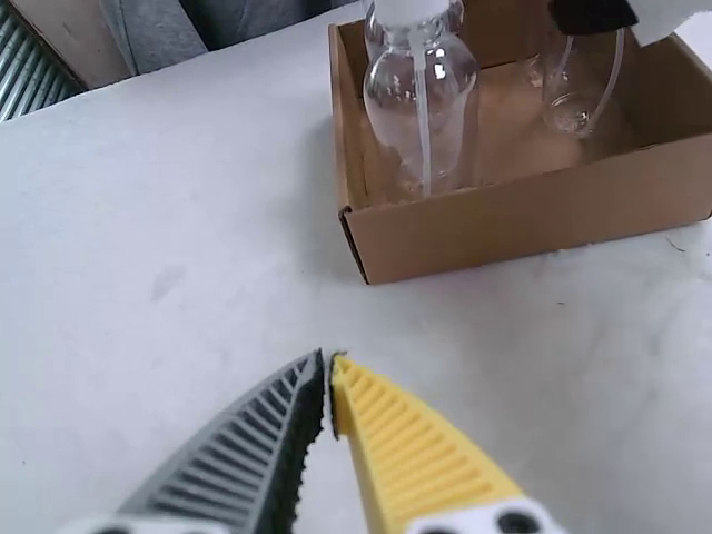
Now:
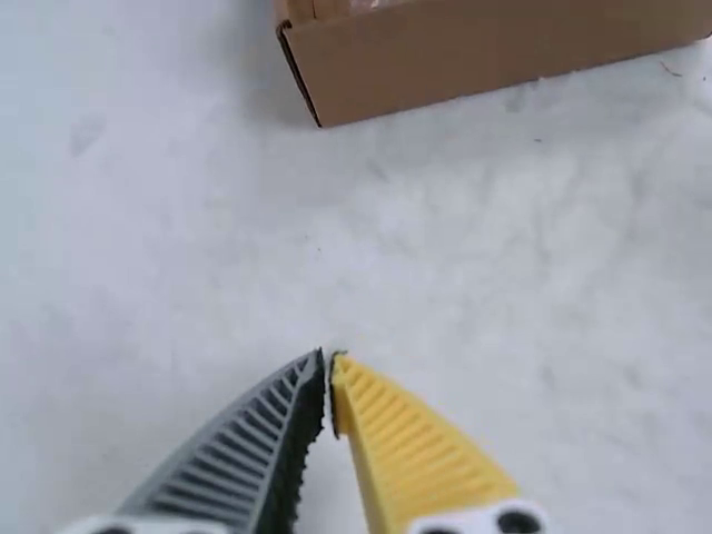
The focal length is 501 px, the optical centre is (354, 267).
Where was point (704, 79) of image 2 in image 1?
[708, 254]
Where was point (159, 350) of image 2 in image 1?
hidden
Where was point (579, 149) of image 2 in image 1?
[599, 312]
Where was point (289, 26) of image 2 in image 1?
[349, 210]
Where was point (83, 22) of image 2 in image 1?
[172, 190]
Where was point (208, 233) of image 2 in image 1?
[265, 374]
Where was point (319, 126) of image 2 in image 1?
[367, 283]
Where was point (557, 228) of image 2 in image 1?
[584, 385]
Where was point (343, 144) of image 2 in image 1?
[387, 298]
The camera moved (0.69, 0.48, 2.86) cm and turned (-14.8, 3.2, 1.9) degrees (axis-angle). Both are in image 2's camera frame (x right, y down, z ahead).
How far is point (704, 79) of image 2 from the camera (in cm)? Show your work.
Same point in image 1: (708, 254)
Lens distortion: small
With the camera's turn undone = (708, 254) rotated by (14.8, -3.2, -1.9) degrees = (679, 112)
Parallax in y = 112 - 79 = 33 px
Pixels from centre = 112 - 267 = -155 px
Depth = (focal length · move down - pixels from centre · move ahead) / parallax = (501 · 0.48 - (-155) · 2.86) / 33 = (240.48 - (-443.3)) / 33 = 683.78 / 33 = 20.7 cm
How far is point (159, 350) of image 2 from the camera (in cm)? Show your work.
Same point in image 1: hidden, so can't triangulate
Depth by eye ≈ 20.4 cm
